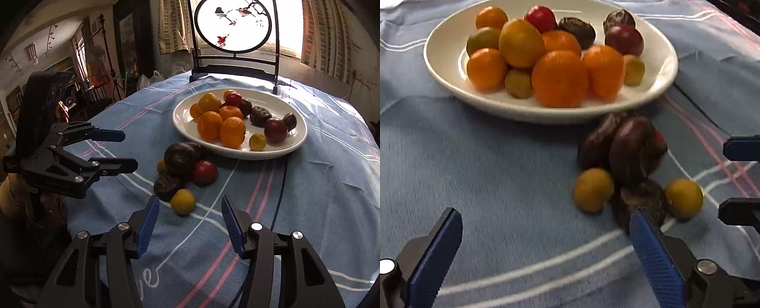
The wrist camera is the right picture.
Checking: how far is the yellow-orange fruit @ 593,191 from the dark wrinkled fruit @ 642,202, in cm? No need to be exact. ~3 centimetres.
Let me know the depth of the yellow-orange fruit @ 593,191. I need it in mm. ~159 millimetres.
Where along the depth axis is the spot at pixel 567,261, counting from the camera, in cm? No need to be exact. ~15 centimetres.
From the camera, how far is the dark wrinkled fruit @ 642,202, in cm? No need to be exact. ~16 centimetres.
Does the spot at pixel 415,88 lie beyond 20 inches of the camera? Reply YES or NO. NO.
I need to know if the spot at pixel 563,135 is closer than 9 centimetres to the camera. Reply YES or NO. NO.
